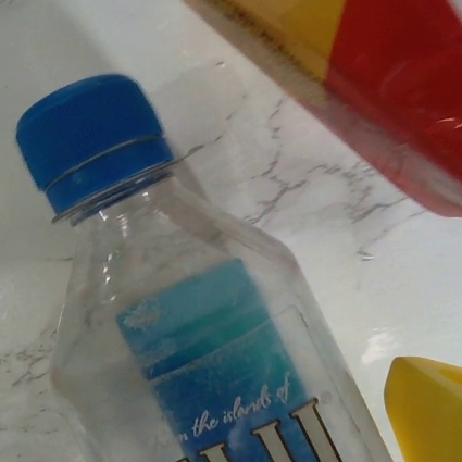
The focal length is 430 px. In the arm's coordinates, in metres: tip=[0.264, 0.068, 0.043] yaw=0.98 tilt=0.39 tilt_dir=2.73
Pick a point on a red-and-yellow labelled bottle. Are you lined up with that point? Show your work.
Red-and-yellow labelled bottle: pixel (375, 70)
Spot straight below the gripper: (181, 378)
Error right in the image ≈ 0.035 m
Error up in the image ≈ 0.061 m
Image right, in the arm's axes = (cos(yaw), sin(yaw)) = (cos(0.98), sin(0.98)) = (0.557, 0.830)
Image up, in the arm's axes = (-sin(yaw), cos(yaw)) = (-0.830, 0.557)
Move = error right * image right + error up * image up = 0.035 * (0.557, 0.830) + 0.061 * (-0.830, 0.557) = (-0.031, 0.063) m
New position = tip + move = (0.264, 0.068) + (-0.031, 0.063) = (0.233, 0.131) m
Distance to move = sqrt((-0.031)^2 + 0.063^2) = 0.070 m
Lined up (within 0.02 m)? 0.070 >= 0.02, so no
